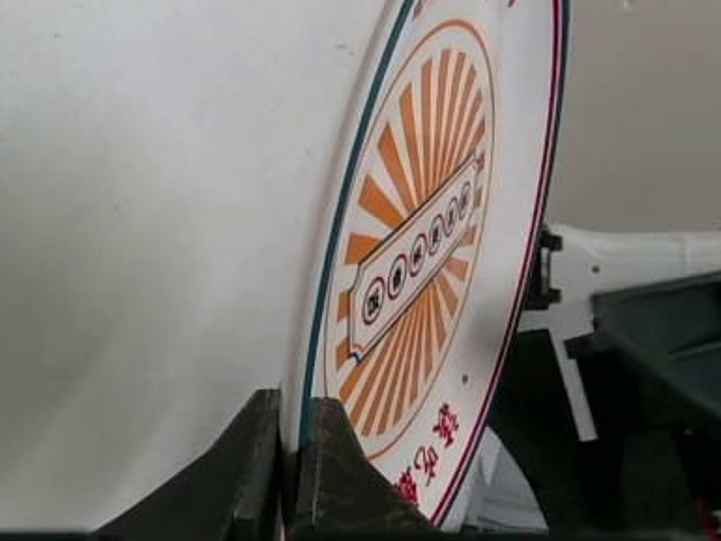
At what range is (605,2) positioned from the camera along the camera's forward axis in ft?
2.606

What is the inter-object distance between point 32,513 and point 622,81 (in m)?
0.744

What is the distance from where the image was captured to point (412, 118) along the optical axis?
5.95 inches

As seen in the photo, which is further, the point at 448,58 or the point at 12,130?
the point at 12,130

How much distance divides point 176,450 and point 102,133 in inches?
7.08

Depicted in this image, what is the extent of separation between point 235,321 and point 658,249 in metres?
0.352

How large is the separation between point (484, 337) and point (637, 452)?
0.342 feet

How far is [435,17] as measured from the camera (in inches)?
5.93

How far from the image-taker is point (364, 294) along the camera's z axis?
0.509 ft

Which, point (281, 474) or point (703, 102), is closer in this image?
point (281, 474)

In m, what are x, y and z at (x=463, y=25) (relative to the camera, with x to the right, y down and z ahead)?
(0.022, -0.052, 0.163)

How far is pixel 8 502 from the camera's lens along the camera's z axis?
30.3 centimetres

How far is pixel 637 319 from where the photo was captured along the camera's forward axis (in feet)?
0.747

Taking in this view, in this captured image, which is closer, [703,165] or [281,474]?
[281,474]

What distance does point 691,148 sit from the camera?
84.7 centimetres

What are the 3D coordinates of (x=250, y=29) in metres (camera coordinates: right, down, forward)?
(-0.071, -0.152, 0.475)

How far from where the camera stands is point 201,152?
1.410ft
